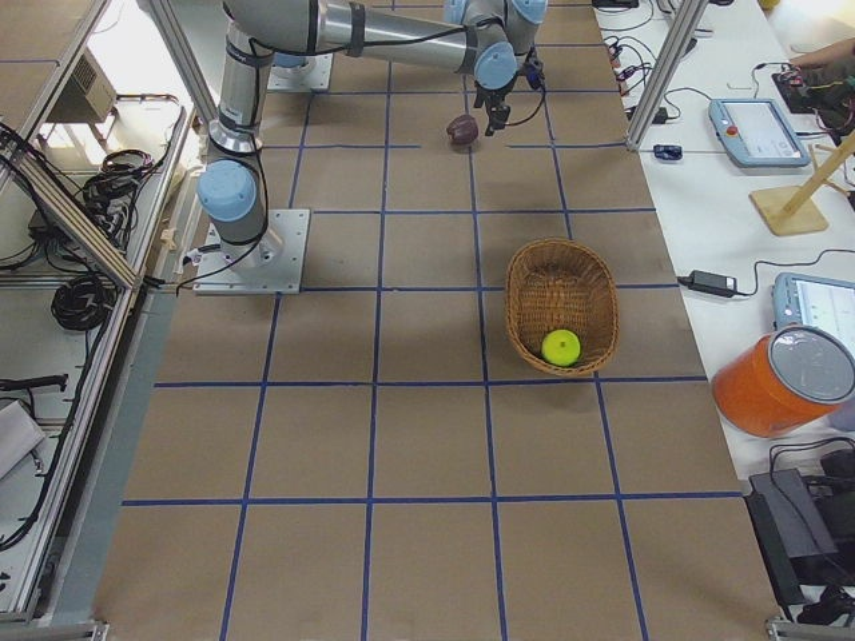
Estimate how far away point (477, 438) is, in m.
1.00
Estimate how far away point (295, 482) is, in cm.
96.4
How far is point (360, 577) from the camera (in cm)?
88.4
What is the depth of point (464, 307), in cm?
115.4
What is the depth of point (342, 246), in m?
1.25
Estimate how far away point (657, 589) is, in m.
0.87
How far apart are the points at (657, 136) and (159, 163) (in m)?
2.12
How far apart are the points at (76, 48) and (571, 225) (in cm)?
172.6
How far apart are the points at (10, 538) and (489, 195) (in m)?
1.77
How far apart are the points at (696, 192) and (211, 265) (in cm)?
135.0
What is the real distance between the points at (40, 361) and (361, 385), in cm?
148.2
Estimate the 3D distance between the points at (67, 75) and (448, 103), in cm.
123.9
